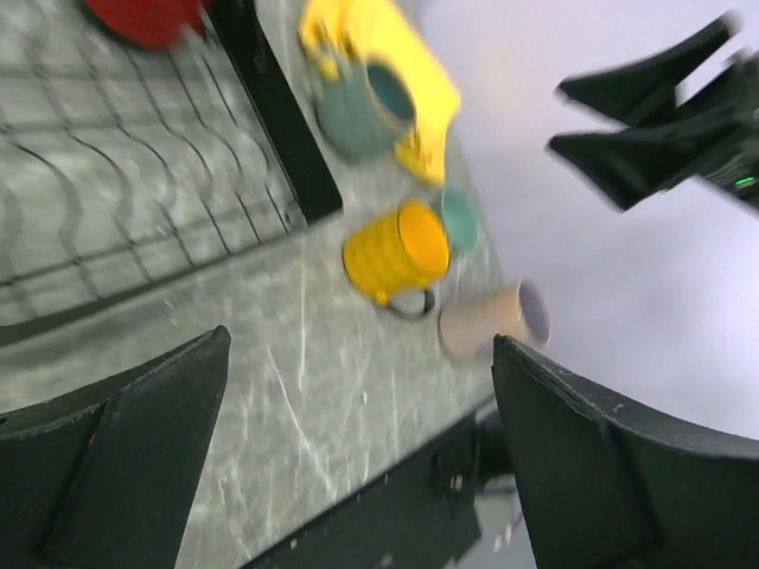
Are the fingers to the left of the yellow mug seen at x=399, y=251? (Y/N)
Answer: Y
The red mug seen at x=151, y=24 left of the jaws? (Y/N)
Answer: Y
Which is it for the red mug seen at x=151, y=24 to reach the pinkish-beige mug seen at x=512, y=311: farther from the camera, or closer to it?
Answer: farther
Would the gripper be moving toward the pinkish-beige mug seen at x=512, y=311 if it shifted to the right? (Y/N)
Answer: Y
